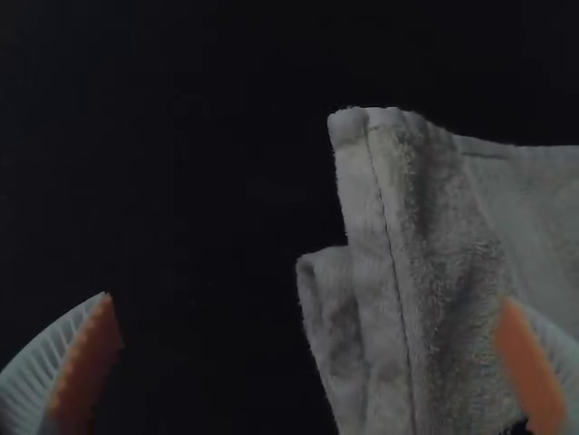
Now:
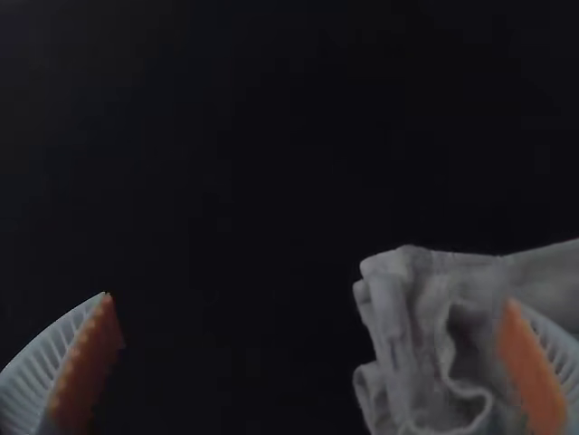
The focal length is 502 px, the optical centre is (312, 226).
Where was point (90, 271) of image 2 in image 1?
[61, 98]
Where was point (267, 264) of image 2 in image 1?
[300, 91]
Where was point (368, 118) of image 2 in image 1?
out of view
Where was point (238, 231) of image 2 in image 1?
[263, 49]
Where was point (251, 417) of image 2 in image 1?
[272, 303]
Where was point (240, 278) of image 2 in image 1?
[263, 107]
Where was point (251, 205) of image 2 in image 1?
[282, 19]
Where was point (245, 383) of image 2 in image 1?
[265, 253]
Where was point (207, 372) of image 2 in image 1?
[212, 234]
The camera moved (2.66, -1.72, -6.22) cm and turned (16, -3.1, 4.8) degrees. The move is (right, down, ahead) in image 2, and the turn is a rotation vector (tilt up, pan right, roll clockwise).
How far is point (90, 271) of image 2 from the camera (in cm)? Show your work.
In image 1: (61, 98)
Lens distortion: too large to triangulate
Depth ≈ 23.6 cm
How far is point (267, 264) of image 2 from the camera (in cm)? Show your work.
In image 1: (300, 91)
Lens distortion: small
With the camera's turn undone = (300, 91) rotated by (-16, 3.1, -4.8) degrees = (322, 234)
Shift in x = 322 - 267 = 55 px
Pixels from centre = 322 - 312 = 10 px
Depth = (focal length × move right - pixels from centre × move ahead) / shift = (502 × 2.66 - 10 × (-6.22)) / 55 = (1335.32 - (-62.2)) / 55 = 1397.52 / 55 = 25.4 cm
